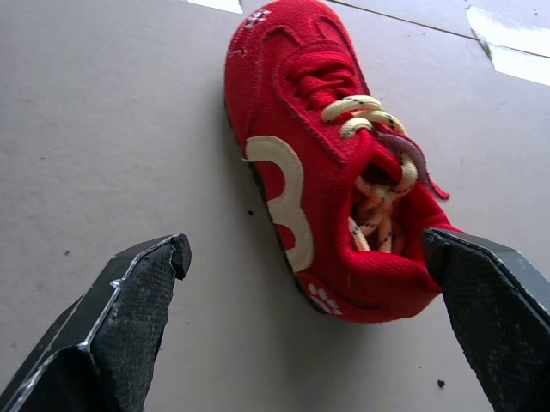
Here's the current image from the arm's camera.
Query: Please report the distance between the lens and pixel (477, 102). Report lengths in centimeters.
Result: 20.8 cm
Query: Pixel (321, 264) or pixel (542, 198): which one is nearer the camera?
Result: Pixel (321, 264)
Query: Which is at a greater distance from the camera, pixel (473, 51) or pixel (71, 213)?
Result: Pixel (473, 51)
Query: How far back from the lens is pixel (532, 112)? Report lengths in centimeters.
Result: 22.0 cm
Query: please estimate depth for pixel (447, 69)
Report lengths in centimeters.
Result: 21.1 cm
